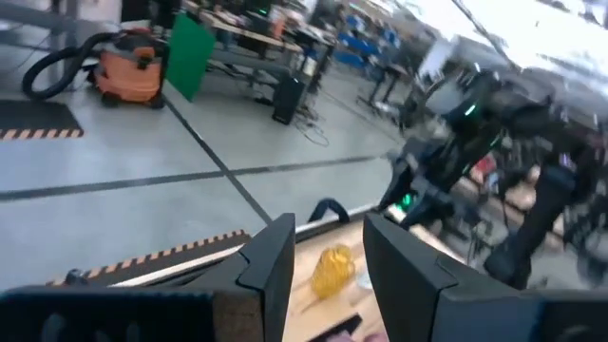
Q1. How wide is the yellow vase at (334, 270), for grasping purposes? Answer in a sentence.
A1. The yellow vase at (334, 270) is approximately 2.8 inches in width.

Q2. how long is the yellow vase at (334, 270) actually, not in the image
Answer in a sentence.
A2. The maximum extent of the yellow vase at (334, 270) is roughly 4.4 inches.

